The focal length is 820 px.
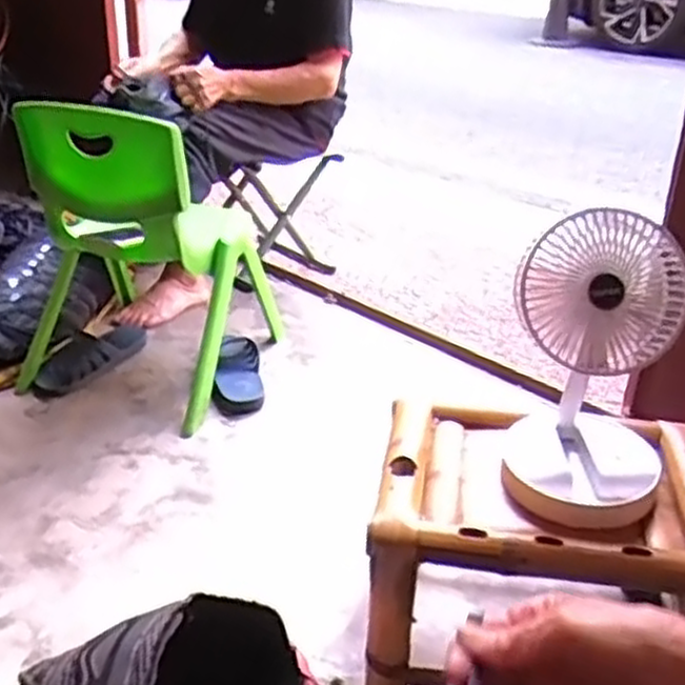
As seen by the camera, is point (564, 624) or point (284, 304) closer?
point (564, 624)

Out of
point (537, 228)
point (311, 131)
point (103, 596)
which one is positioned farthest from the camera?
point (537, 228)

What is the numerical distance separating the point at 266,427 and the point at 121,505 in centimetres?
29.2

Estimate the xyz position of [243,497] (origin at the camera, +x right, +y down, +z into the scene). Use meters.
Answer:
(-0.152, 0.237, 1.273)

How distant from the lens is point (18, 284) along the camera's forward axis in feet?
5.30

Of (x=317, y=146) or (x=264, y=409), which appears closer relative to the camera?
(x=264, y=409)

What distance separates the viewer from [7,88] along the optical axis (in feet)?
7.30

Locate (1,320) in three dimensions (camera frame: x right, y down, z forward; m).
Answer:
(-0.633, -0.041, 1.513)

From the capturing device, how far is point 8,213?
216.0cm

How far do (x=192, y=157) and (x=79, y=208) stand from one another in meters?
0.41

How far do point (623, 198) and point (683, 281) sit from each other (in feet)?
6.99

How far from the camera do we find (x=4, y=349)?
4.934 ft

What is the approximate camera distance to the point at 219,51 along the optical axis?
75.82 inches

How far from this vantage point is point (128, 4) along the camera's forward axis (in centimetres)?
202.6

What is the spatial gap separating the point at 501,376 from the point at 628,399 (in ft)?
0.83

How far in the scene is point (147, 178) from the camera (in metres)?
1.26

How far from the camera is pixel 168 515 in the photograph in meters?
1.23

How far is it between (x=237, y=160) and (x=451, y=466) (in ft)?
3.35

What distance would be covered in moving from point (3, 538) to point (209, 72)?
0.96 m

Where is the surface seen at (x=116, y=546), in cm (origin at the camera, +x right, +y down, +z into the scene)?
(-32.2, 29.0, 117.5)

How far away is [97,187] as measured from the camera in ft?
4.24

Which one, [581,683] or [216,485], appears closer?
[581,683]

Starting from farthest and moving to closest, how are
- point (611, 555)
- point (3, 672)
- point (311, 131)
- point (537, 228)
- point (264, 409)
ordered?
point (537, 228) → point (311, 131) → point (264, 409) → point (3, 672) → point (611, 555)
